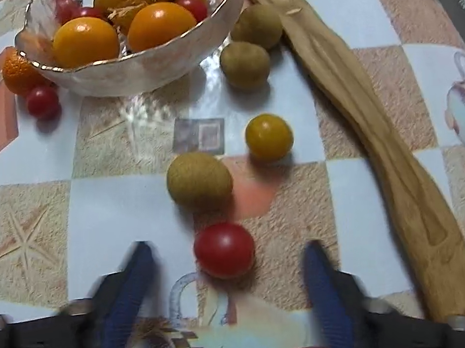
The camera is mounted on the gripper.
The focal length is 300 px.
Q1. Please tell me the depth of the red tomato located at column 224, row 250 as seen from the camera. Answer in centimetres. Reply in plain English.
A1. In camera coordinates, the red tomato located at column 224, row 250 has a depth of 11 centimetres.

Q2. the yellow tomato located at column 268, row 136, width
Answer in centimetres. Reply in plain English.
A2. To grasp the yellow tomato located at column 268, row 136, the gripper must open about 2 centimetres.

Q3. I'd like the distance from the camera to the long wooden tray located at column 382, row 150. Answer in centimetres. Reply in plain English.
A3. From where the picture was taken, the long wooden tray located at column 382, row 150 is about 12 centimetres away.

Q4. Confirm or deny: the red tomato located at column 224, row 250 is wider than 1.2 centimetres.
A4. Yes.

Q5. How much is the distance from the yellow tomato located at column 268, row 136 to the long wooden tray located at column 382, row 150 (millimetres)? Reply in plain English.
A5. The distance separating the yellow tomato located at column 268, row 136 and the long wooden tray located at column 382, row 150 is roughly 53 millimetres.

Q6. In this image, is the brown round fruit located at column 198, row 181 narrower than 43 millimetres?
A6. Yes.

